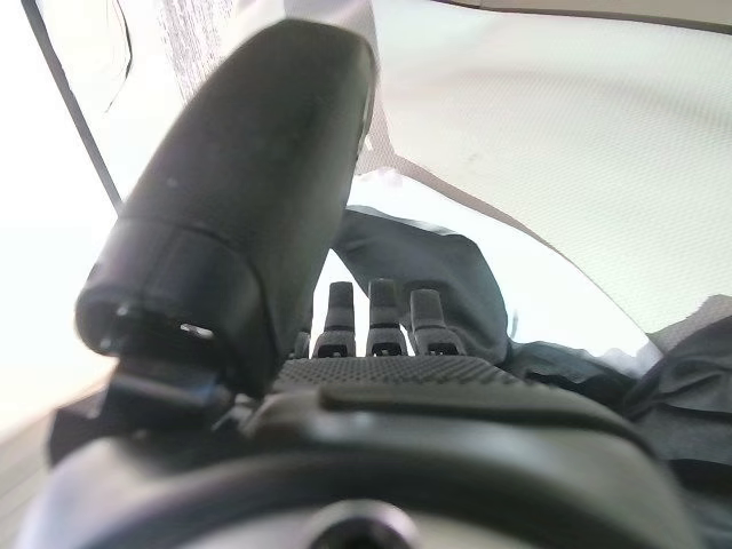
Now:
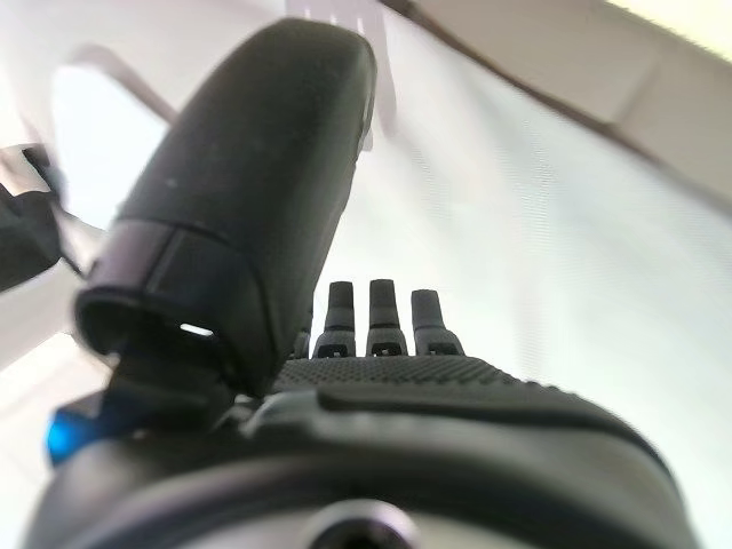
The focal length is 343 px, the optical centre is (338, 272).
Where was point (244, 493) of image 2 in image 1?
on the gripper
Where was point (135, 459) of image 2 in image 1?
on the gripper
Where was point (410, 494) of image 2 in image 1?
on the gripper
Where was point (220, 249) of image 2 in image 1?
on the gripper
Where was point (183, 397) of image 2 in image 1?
on the gripper
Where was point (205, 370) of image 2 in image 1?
on the gripper
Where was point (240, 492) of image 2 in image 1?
on the gripper
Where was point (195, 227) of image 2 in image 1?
on the gripper
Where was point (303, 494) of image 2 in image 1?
on the gripper
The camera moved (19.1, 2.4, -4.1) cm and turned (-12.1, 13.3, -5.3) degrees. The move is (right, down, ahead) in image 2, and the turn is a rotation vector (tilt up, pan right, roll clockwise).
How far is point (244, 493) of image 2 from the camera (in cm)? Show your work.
Match in image 1: it moves with the camera, so can't triangulate
Depth ≈ 4.9 cm
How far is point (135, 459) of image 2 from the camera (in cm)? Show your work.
Match in image 1: it moves with the camera, so can't triangulate
Depth ≈ 5.3 cm
